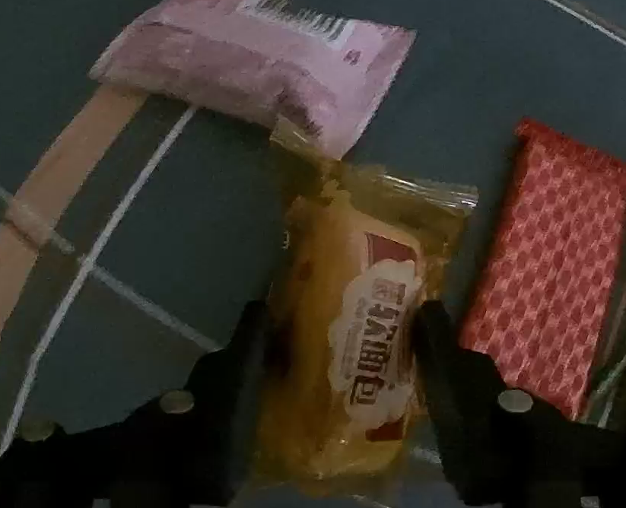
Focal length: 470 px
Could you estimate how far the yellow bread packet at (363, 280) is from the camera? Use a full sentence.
The estimated depth of the yellow bread packet at (363, 280) from the camera is 0.109 meters.
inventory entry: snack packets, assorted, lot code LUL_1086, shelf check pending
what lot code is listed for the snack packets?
LUL_1086
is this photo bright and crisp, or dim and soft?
it's dim and a bit soft, with fine details blurred.
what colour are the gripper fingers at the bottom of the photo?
the gripper fingers are black.
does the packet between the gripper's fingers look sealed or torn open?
it looks sealed, with its crimped top end still closed.
